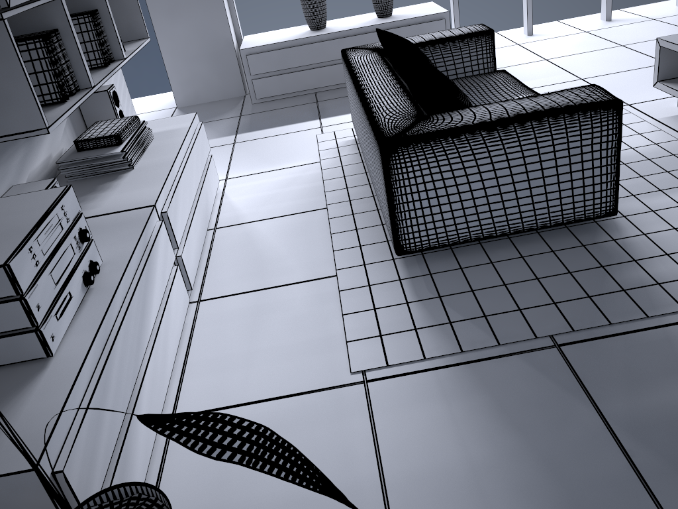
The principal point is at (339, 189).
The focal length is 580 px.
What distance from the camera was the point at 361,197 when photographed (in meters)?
2.92

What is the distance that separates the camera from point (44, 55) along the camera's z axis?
7.33 feet

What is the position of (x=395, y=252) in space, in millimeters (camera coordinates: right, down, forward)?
(220, 246, 2267)

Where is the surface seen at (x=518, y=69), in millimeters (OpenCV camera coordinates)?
(1360, -912, 4430)

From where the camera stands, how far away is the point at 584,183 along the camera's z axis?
7.21 feet

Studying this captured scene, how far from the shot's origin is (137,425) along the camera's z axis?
1570 mm

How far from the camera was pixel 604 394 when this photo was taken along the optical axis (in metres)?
1.61

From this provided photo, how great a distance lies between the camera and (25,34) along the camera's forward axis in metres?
2.37

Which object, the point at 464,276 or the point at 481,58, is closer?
the point at 464,276

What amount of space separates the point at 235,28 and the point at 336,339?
3.71m

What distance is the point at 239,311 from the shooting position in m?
2.23

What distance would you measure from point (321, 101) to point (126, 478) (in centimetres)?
340

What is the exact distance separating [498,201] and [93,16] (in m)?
2.05

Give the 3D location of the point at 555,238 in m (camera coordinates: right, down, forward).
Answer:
(0.86, 0.19, 2.32)

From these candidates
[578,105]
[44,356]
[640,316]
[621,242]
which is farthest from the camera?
[621,242]

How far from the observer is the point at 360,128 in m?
2.97

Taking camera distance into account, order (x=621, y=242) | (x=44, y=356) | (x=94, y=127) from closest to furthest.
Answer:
(x=44, y=356), (x=621, y=242), (x=94, y=127)

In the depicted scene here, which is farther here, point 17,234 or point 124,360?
point 124,360

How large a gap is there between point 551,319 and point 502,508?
2.30 ft

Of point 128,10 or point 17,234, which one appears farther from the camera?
point 128,10

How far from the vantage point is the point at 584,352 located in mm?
1762

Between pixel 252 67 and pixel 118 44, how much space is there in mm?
1734

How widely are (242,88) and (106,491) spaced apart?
4210 millimetres
